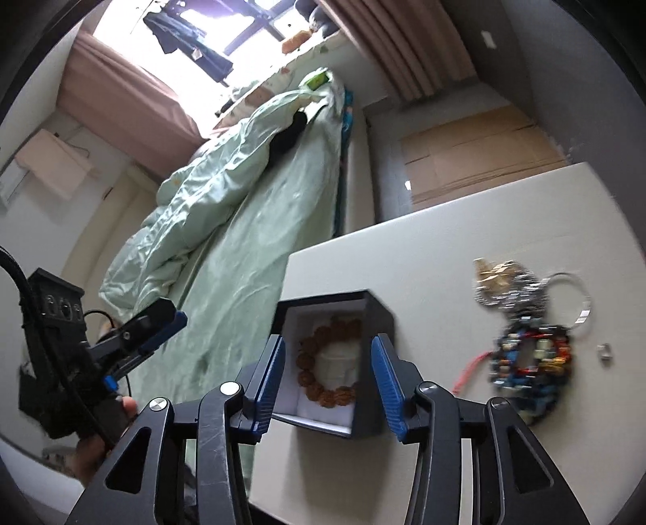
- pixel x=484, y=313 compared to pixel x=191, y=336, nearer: pixel x=484, y=313
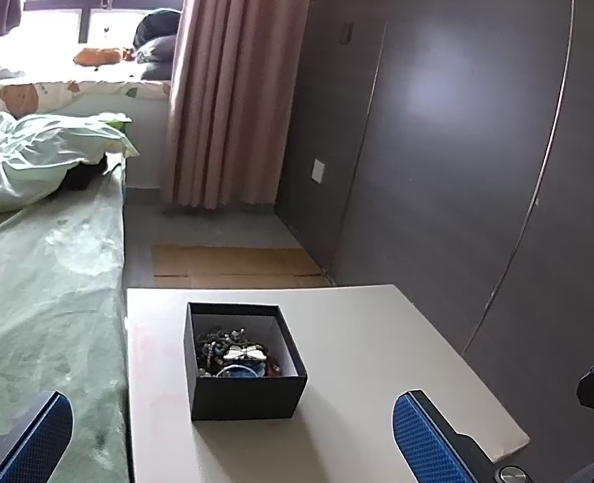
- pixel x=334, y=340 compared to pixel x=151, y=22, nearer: pixel x=334, y=340
